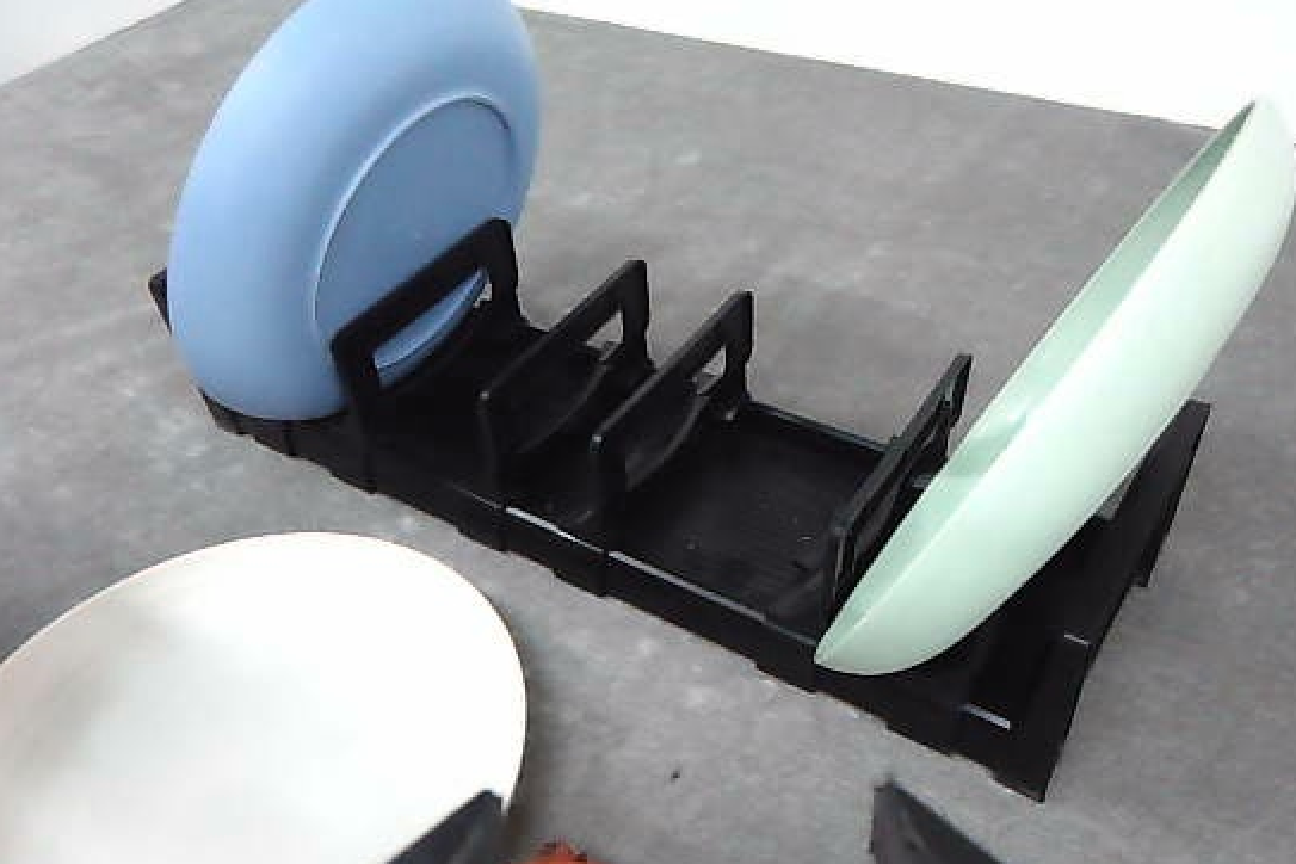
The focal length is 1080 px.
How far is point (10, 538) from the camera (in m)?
0.47
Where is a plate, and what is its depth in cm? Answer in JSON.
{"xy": [1122, 359], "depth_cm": 23.2}
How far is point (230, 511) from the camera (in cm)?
46.9
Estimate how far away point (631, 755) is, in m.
0.37
